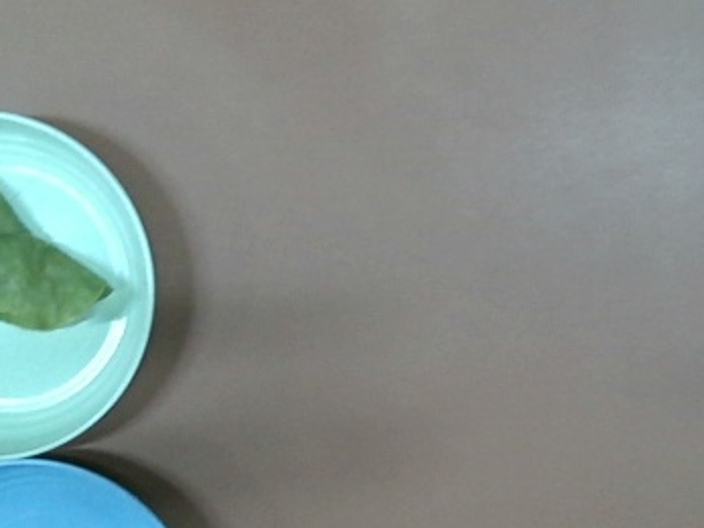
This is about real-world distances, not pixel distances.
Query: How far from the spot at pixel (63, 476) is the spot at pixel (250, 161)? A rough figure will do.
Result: 21 cm
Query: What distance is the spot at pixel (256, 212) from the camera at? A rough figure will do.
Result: 46 cm
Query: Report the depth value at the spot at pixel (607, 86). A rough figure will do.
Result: 43 cm
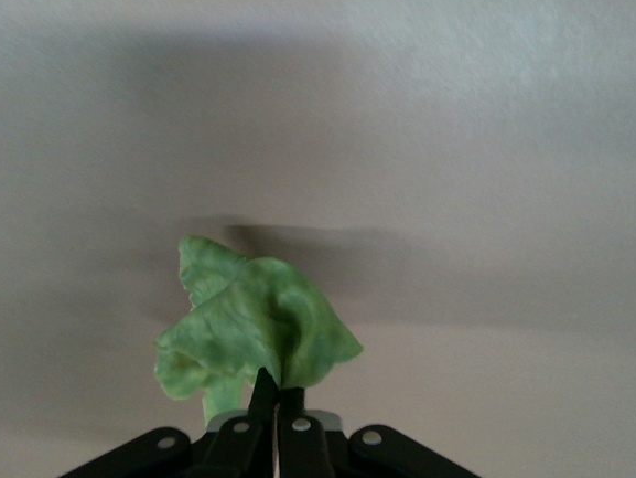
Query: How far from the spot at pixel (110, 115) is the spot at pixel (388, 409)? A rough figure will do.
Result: 22 cm
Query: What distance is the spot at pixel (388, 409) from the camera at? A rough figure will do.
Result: 26 cm
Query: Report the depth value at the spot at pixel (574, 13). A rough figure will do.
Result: 17 cm
